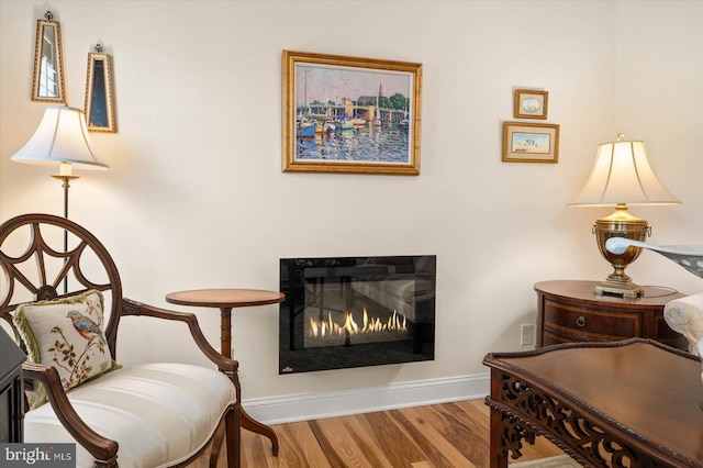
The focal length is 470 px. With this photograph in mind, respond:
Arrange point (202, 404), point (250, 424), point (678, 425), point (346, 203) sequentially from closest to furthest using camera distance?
1. point (678, 425)
2. point (202, 404)
3. point (250, 424)
4. point (346, 203)

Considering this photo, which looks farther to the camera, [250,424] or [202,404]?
[250,424]

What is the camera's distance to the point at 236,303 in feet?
6.21

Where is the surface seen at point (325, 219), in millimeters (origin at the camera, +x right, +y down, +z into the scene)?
(-137, -79, 2492)

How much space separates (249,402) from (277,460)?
1.33 ft

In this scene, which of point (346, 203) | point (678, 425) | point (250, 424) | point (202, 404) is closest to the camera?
point (678, 425)

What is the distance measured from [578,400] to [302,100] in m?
1.85

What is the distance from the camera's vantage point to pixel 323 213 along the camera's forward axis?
2486mm

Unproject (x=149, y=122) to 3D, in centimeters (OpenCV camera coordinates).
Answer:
(-95, -53, 222)

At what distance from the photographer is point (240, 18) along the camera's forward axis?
2.31m

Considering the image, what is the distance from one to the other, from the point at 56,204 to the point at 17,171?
20 centimetres

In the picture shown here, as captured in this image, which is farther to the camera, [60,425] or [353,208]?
[353,208]

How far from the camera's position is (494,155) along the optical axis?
276cm

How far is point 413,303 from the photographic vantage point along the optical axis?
8.43ft

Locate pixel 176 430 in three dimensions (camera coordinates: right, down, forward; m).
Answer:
(-0.50, 0.56, 1.34)

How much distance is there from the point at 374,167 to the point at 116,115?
1275mm

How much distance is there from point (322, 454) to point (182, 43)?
6.65 feet

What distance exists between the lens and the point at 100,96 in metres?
2.14

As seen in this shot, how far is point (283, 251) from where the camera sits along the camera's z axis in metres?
2.43

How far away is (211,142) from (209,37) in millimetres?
501

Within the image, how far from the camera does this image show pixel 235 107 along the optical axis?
2.33m

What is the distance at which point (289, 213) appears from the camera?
2432mm

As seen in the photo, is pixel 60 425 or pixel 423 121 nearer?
pixel 60 425
